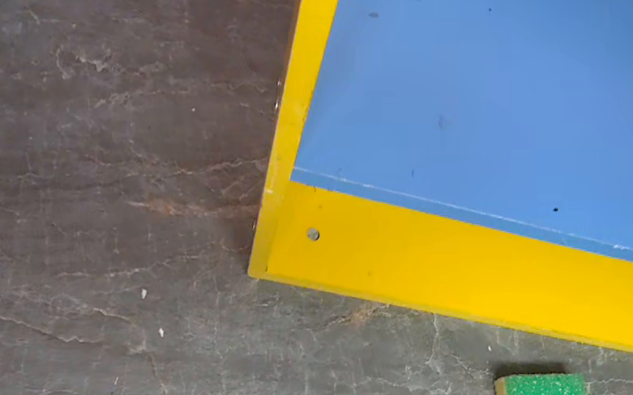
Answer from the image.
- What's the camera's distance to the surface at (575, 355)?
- About 42.8 centimeters
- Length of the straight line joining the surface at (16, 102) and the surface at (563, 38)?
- About 38.9 centimeters
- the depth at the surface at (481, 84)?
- About 33.8 centimeters
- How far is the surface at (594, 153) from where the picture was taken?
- About 33.2 centimeters
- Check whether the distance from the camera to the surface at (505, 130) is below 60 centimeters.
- Yep
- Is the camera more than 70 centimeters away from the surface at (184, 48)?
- Nope
